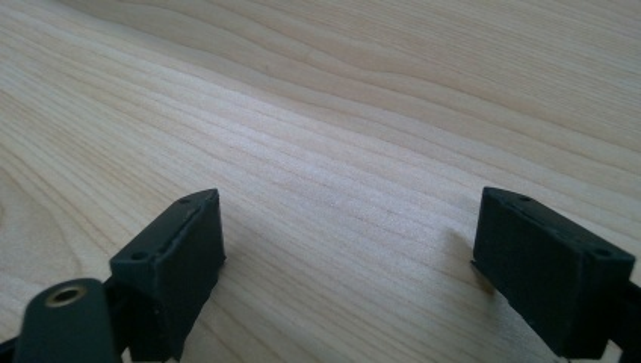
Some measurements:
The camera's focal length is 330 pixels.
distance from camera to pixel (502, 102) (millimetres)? 135 mm
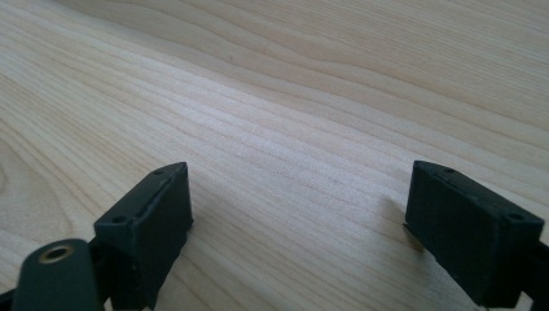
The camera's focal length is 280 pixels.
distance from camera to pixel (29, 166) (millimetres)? 113 mm
